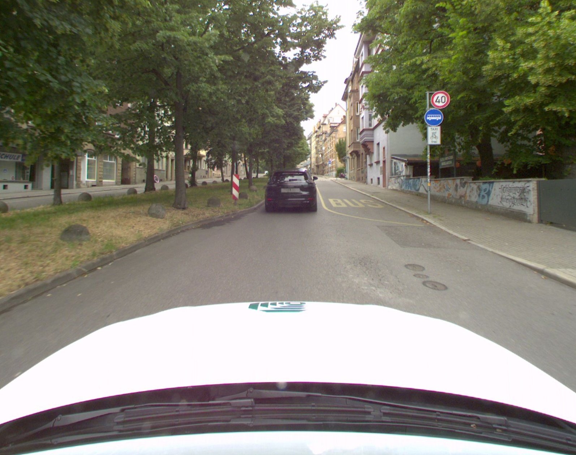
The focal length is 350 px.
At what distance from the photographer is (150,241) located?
25.1 feet

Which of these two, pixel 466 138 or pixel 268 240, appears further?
pixel 466 138

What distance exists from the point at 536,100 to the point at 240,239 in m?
8.50

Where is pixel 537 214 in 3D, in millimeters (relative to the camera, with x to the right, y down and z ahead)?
(6824, -403, 10005)

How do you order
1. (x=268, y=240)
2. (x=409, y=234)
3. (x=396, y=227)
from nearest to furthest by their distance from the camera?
(x=268, y=240) < (x=409, y=234) < (x=396, y=227)

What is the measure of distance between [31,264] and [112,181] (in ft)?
103

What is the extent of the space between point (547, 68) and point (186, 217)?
10.5 m

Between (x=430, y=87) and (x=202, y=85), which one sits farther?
(x=430, y=87)

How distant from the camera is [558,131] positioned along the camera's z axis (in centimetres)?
1068

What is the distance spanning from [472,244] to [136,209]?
9.03m

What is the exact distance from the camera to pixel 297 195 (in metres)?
12.3

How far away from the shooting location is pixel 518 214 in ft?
34.8

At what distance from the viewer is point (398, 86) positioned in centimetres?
1449

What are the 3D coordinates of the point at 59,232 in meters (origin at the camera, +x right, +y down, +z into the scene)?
(-4.63, 0.09, 7.00)

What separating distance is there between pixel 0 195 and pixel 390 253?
2281cm

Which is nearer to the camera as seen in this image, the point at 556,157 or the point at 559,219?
the point at 559,219

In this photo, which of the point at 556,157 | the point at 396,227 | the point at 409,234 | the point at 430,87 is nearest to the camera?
the point at 409,234

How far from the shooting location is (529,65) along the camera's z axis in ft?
27.0

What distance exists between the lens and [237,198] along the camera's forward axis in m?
14.2

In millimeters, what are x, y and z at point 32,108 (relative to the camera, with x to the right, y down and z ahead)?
(-4860, -2207, 6173)

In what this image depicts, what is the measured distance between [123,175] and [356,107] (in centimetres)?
2815

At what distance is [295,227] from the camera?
962 centimetres

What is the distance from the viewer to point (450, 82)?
12358 millimetres
